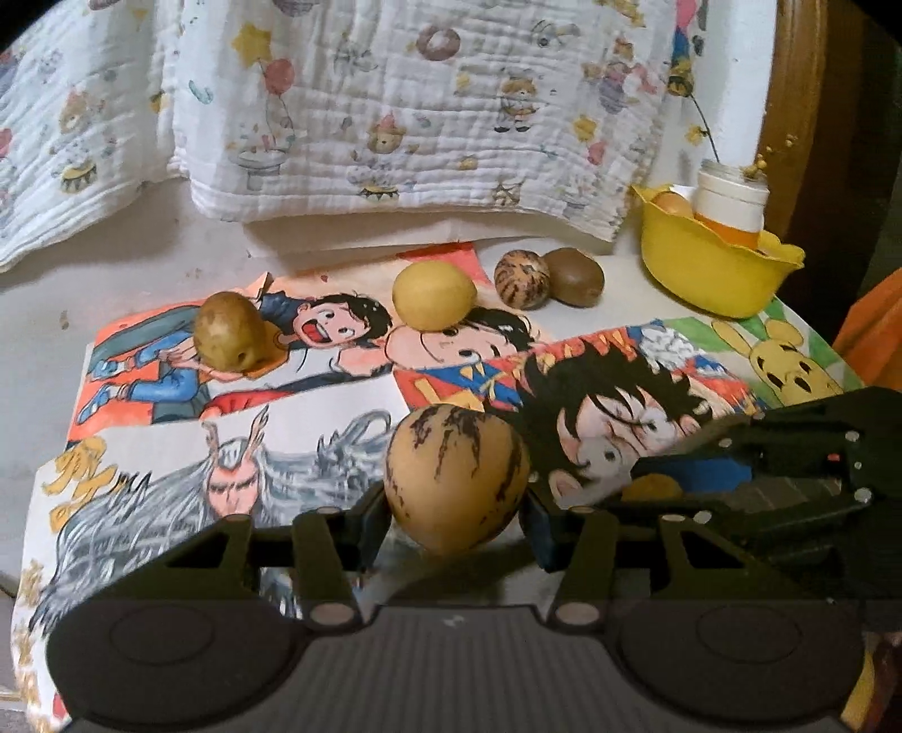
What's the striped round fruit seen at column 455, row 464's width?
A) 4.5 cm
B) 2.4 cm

A

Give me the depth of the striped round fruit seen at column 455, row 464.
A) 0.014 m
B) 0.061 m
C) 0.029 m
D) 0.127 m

D

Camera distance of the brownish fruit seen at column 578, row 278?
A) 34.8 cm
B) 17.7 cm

A

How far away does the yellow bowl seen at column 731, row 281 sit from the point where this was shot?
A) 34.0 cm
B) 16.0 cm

A

